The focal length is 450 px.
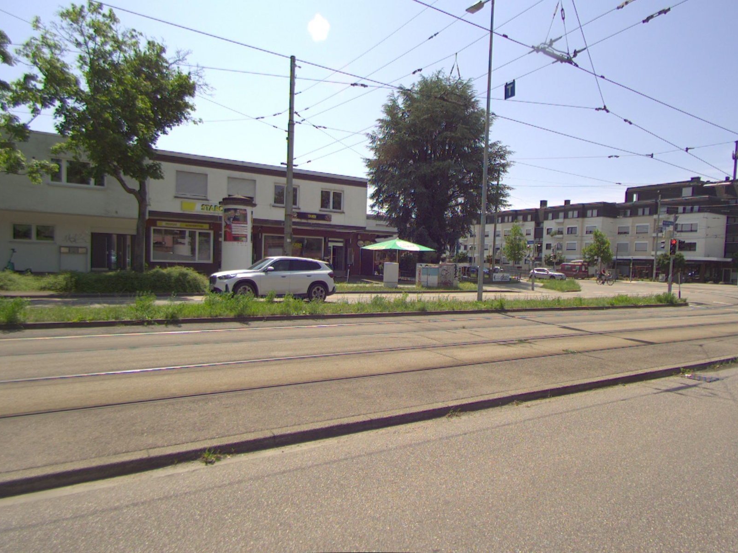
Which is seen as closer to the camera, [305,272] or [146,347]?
[146,347]

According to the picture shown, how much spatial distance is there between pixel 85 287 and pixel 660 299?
2408 cm

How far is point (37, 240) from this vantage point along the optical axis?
24.2 meters

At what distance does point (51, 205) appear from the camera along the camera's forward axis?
22.8 m

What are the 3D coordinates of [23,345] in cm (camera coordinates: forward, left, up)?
(701, 534, -103)

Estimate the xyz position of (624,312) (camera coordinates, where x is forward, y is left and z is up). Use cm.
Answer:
(1533, -863, -118)

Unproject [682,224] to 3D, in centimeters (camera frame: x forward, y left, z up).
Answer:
(6936, -4783, 760)

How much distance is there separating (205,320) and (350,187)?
74.5 ft

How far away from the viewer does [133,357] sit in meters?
6.48

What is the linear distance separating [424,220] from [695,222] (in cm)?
5009

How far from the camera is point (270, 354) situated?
7044 millimetres

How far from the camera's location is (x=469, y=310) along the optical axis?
1403 centimetres

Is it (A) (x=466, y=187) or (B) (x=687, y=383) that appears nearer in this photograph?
(B) (x=687, y=383)

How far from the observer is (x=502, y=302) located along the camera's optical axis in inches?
603

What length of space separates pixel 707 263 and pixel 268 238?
67.9 meters

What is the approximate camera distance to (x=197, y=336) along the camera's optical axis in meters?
8.25

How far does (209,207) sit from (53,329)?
19.5 meters

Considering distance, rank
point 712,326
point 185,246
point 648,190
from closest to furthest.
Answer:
point 712,326 → point 185,246 → point 648,190

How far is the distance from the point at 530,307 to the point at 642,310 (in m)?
4.17

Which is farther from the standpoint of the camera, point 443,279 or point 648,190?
point 648,190

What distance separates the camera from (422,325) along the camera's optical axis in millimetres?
10869

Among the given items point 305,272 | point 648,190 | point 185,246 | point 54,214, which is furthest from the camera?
point 648,190

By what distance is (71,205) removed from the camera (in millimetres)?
23229
